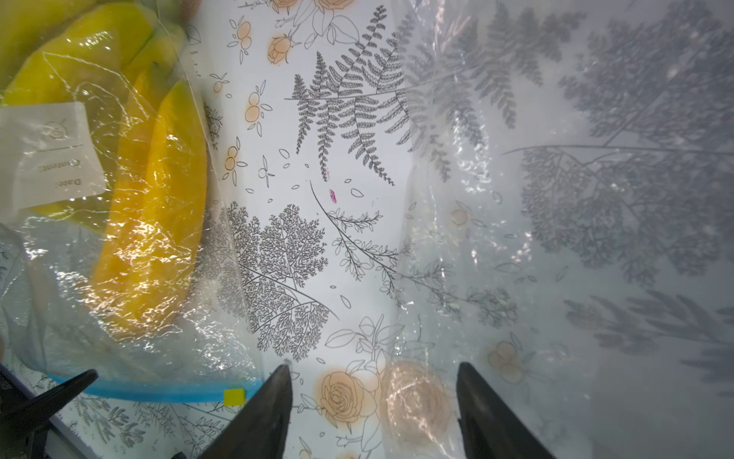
Operator: how long is the yellow banana at 172,215
Robot: around 159 mm
Operator: Depth reading at the yellow banana at 172,215?
Robot: Approximately 168 mm.
